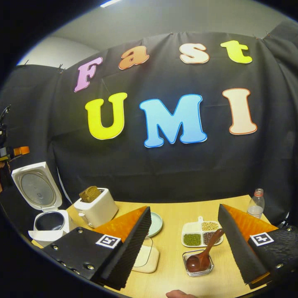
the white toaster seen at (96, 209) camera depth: 486 mm
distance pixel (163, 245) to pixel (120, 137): 637 mm
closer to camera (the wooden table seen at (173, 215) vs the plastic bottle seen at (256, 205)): The plastic bottle
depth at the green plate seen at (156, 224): 485 mm
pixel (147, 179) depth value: 736 mm
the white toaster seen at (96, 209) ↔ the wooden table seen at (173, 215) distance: 354 mm
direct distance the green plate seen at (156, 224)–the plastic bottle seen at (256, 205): 409 mm
